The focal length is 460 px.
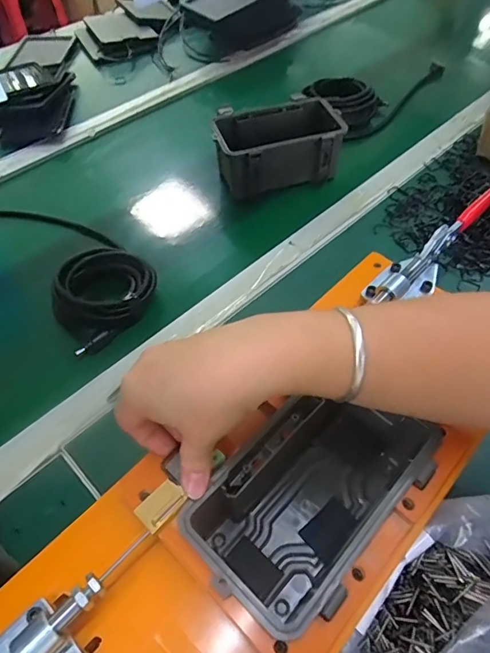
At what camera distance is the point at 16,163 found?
0.717m

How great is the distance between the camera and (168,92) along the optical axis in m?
0.816

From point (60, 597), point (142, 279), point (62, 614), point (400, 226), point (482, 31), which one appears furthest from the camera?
point (482, 31)

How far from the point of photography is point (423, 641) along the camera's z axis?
0.291m

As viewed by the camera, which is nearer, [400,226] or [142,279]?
[142,279]

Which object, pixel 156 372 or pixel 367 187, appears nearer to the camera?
pixel 156 372

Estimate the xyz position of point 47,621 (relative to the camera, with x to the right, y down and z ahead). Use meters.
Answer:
(-0.110, 0.163, 0.253)

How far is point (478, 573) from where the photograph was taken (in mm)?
314

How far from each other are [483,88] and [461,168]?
1.310ft

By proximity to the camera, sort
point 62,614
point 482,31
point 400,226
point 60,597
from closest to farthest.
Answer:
1. point 62,614
2. point 60,597
3. point 400,226
4. point 482,31

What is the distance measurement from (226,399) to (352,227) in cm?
42.3

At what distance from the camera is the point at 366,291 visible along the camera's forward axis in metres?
0.420

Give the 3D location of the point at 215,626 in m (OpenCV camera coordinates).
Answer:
(-0.018, 0.185, 0.281)

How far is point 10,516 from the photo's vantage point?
395mm

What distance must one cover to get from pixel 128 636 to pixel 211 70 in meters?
0.875

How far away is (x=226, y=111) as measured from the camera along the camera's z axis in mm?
627

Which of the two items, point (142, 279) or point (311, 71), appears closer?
point (142, 279)

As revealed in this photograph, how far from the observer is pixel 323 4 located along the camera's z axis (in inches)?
39.17

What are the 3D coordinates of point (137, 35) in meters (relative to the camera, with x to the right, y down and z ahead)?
(-0.212, -0.575, 0.902)

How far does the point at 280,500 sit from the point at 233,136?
0.480 m

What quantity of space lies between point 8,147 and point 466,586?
32.32 inches

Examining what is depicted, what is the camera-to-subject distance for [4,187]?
68.8 cm

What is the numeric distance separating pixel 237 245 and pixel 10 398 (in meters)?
1.304
